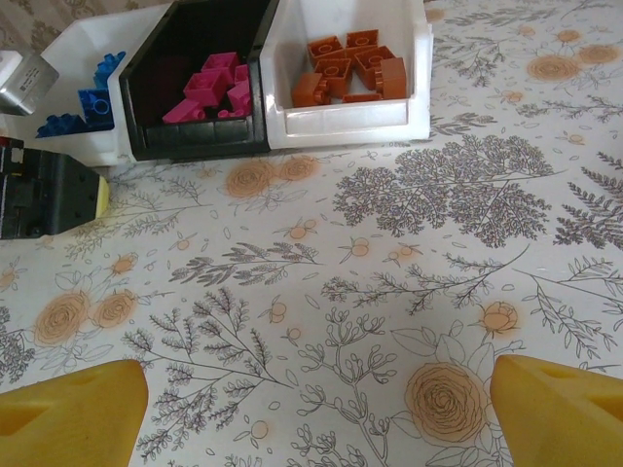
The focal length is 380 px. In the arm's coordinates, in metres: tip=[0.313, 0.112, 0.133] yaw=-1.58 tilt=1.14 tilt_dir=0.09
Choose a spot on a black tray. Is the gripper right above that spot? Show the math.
Black tray: at (200, 144)
Going straight down, the gripper lands at: (369, 459)
Gap right in the image ~ -0.104 m
Gap up in the image ~ 0.209 m
Image right, in the arm's axes = (cos(yaw), sin(yaw)) = (cos(-1.58), sin(-1.58)) = (-0.009, -1.000)
Image up, in the arm's axes = (-sin(yaw), cos(yaw)) = (1.000, -0.009)
Move = gap right * image right + gap up * image up = -0.104 * (-0.009, -1.000) + 0.209 * (1.000, -0.009) = (0.210, 0.102) m
New position = tip + move = (0.313, 0.112) + (0.210, 0.102) = (0.523, 0.214) m
Distance to move = sqrt(0.210**2 + 0.102**2) = 0.233 m
Lined up (within 0.02 m)? 0.233 >= 0.02, so no
